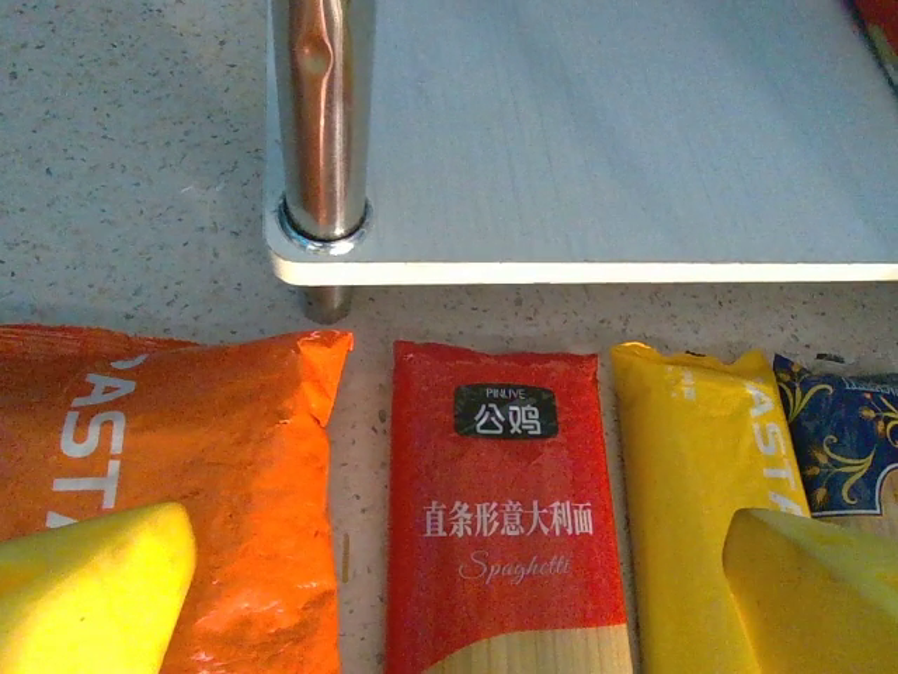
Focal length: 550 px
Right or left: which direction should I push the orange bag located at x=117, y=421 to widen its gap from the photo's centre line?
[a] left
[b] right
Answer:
a
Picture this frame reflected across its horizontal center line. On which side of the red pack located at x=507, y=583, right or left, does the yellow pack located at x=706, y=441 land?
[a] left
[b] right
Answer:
b
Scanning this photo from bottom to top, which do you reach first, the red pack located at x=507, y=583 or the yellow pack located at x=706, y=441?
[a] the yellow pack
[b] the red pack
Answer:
b
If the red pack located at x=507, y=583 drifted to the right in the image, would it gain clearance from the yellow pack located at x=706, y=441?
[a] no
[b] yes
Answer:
a
